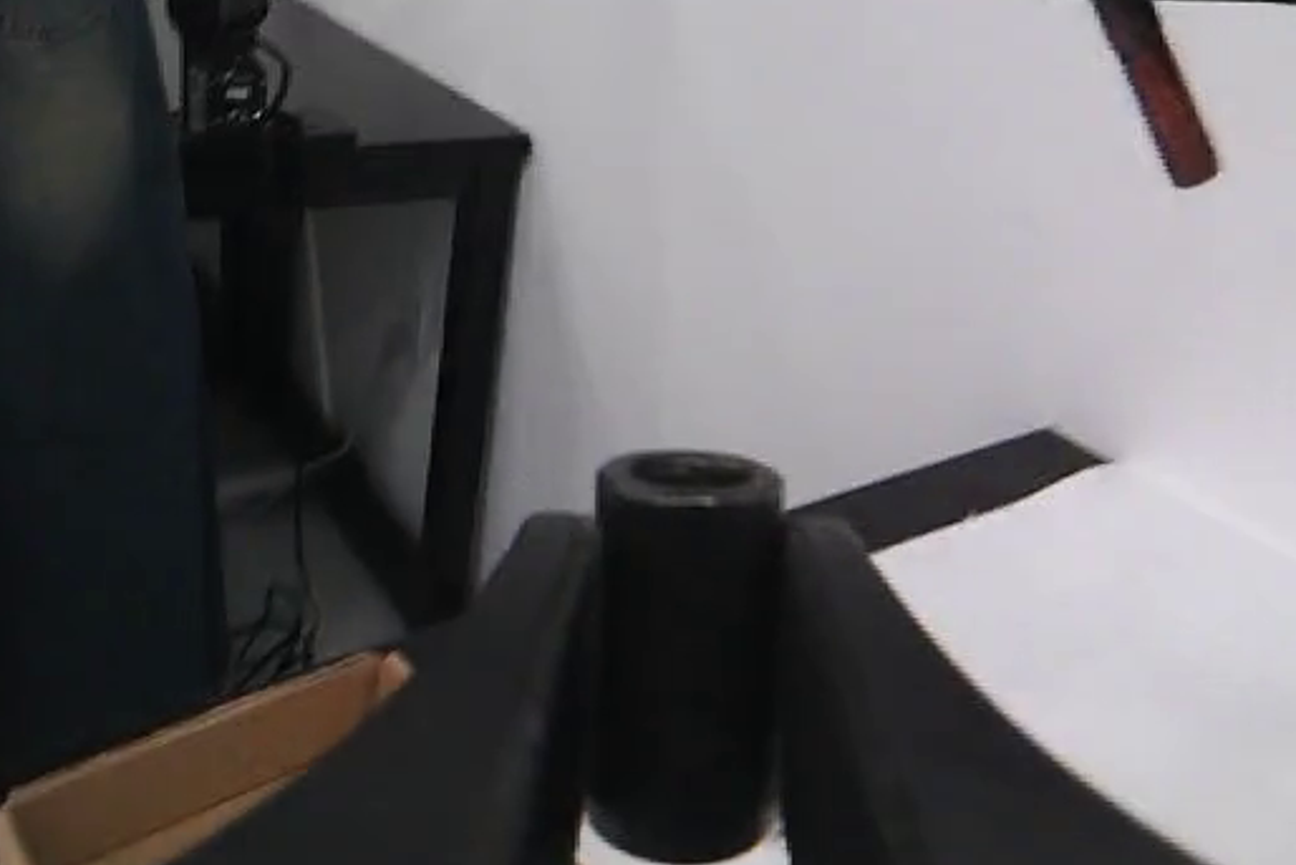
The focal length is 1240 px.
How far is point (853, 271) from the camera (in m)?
1.05
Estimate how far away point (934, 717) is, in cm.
8.1
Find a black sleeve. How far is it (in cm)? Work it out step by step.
Position in the image: (687, 694)
Edges: (683, 864), (693, 453)
Size in pixels = sqrt((693 - 683)^2 + (864 - 453)^2) = 411 px
Real size ≈ 3.6 cm
Distance = focal length * real size / size in pixels = 1240 * 3.6 / 411 = 10.9 cm
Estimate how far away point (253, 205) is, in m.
1.25
